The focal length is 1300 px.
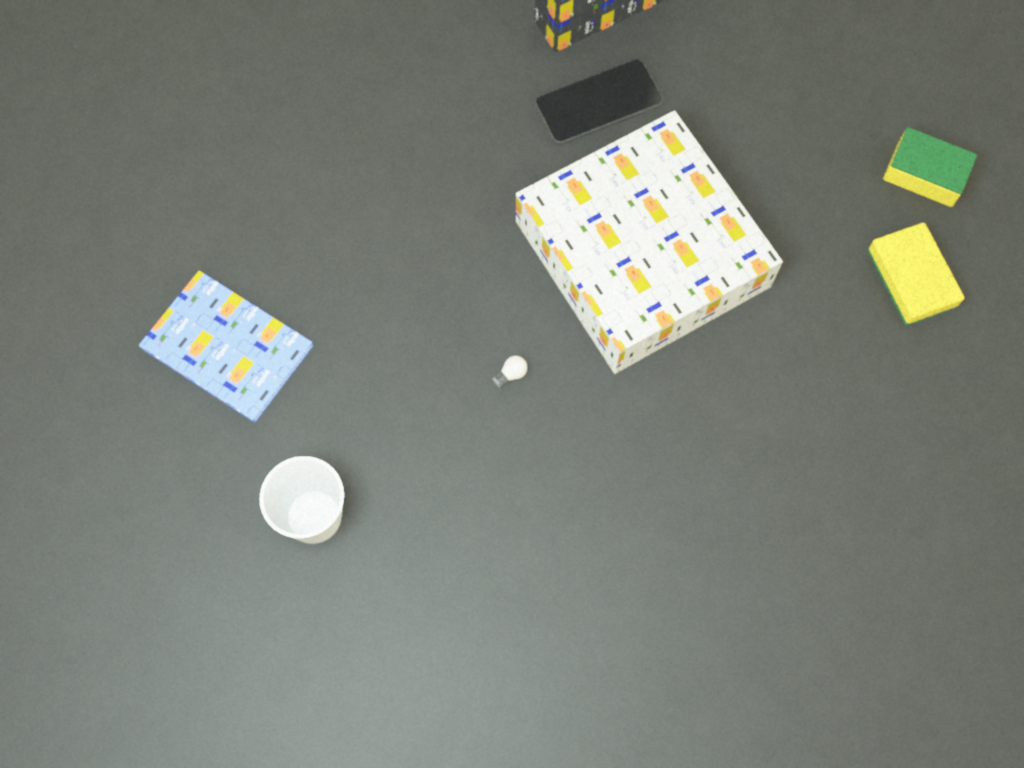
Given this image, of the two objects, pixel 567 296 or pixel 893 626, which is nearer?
pixel 893 626

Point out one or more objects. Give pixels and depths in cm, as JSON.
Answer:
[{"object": "book", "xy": [226, 346], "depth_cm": 156.4}, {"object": "box", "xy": [646, 240], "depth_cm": 153.9}]

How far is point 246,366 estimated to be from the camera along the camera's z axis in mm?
1555

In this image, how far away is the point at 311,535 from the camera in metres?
1.40

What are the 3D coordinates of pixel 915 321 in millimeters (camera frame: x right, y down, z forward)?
(493, -76, 1583)

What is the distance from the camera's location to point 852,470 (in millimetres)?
1526

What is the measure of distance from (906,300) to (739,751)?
1.875 feet

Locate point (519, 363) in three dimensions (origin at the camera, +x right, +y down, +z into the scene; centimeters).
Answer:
(0.9, -2.4, 154.1)

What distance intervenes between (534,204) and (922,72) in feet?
1.87

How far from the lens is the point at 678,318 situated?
150.7 centimetres

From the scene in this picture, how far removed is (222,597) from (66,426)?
286mm

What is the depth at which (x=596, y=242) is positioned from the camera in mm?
1538

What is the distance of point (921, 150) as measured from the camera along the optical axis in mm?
1622

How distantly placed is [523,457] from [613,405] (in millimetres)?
126

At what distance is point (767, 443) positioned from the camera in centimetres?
153.7

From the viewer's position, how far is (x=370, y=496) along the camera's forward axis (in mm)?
1514

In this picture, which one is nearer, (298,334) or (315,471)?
(315,471)
